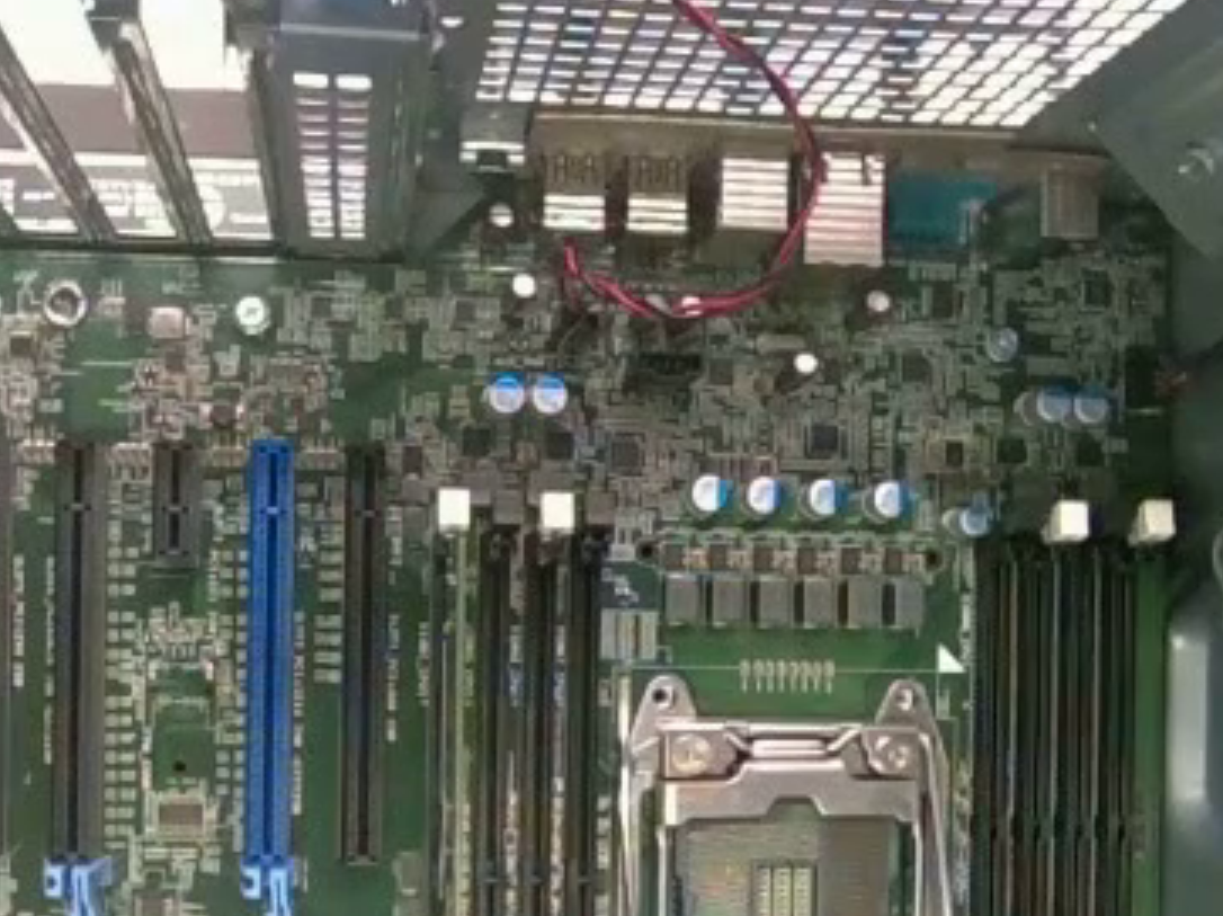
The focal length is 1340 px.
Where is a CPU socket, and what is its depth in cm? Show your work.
Location: (782, 894)
Edges: (616, 900), (950, 905)
Size in the image = √((950 − 616)² + (905 − 900)²) = 334 px
Physical size ≈ 7.8 cm
Depth = focal length × physical size ÷ size in the image = 1340 × 7.8 ÷ 334 = 31.3 cm
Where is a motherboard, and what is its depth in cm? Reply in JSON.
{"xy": [461, 694], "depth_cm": 29.5}
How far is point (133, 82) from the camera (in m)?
0.208
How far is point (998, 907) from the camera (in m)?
0.304
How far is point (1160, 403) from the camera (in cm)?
31.1
